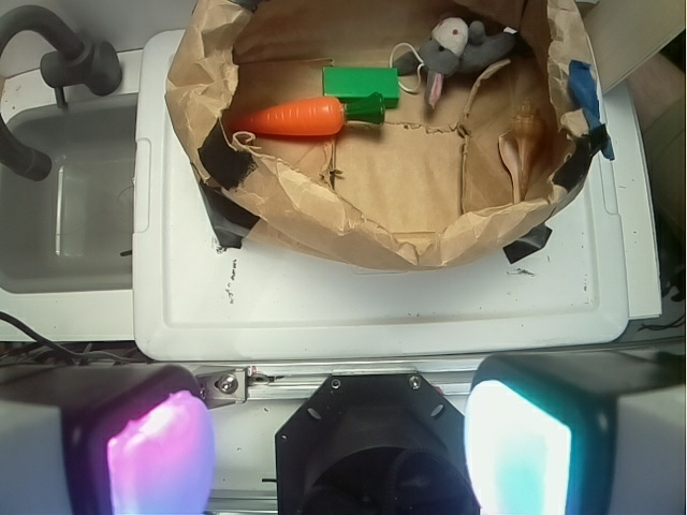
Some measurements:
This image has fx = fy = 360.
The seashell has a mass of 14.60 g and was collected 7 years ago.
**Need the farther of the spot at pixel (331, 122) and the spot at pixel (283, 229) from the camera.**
spot at pixel (331, 122)

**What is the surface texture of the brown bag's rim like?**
The rim is crumpled and wrinkled, with uneven edges.

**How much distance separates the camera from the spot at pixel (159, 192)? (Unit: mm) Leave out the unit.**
305

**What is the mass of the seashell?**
14.60 g

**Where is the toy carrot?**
The toy carrot is inside the brown paper bag.

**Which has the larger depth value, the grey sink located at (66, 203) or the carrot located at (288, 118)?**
grey sink

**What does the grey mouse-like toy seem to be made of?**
Soft plush fabric

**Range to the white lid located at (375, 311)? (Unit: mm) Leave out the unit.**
287

